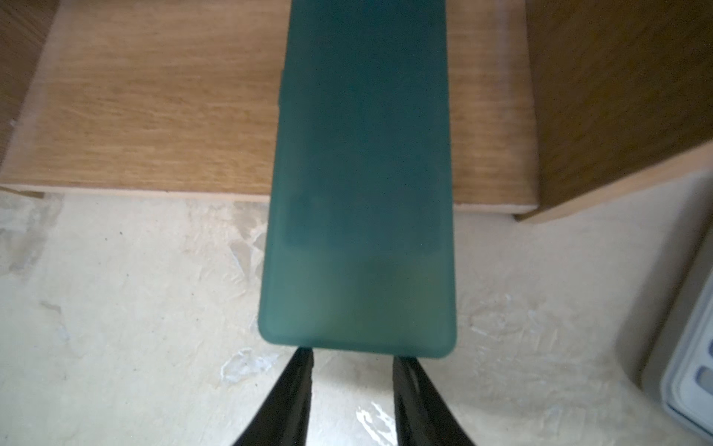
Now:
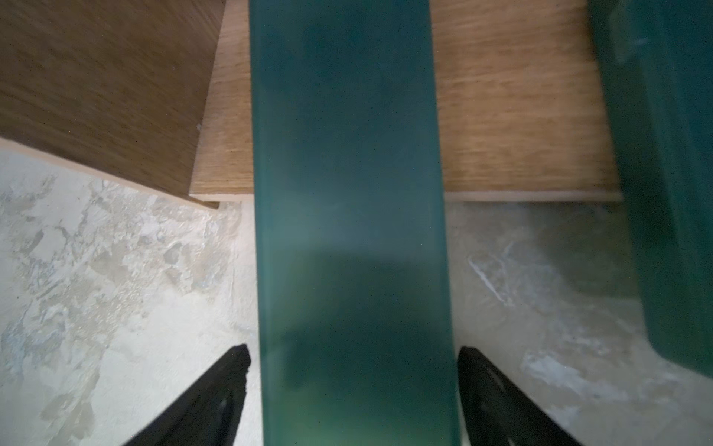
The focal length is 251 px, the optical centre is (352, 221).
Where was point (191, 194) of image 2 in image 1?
[2, 184]
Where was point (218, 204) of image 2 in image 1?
[43, 194]
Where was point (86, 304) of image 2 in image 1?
out of view
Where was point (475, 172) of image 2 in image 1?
[215, 180]
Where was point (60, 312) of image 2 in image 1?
out of view
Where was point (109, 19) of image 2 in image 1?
out of view
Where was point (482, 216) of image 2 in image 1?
[246, 214]
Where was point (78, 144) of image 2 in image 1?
out of view
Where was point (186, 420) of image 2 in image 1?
on the gripper
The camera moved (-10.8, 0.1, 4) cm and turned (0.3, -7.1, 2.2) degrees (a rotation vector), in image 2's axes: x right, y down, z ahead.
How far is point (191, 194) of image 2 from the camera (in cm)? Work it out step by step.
Match in image 1: (2, 184)
Lens distortion: small
With the camera's turn undone = (2, 184) rotated by (-0.3, 7.1, -2.2) degrees = (80, 201)
Parallax in x = 80 - 191 = -111 px
Pixels from centre = 80 - 352 = -272 px
Depth = (focal length * move right - pixels from centre * move ahead) / parallax = (251 * (-10.8) - (-272) * 4) / (-111) = (-2710.8 - (-1088)) / (-111) = -1622.8 / (-111) = 14.6 cm
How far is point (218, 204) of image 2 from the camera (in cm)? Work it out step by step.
Match in image 1: (43, 194)
Lens distortion: small
With the camera's turn undone = (43, 194) rotated by (-0.3, 7.1, -2.2) degrees = (111, 208)
Parallax in x = 111 - 218 = -107 px
Pixels from centre = 111 - 352 = -241 px
Depth = (focal length * move right - pixels from centre * move ahead) / parallax = (251 * (-10.8) - (-241) * 4) / (-107) = (-2710.8 - (-964)) / (-107) = -1746.8 / (-107) = 16.3 cm
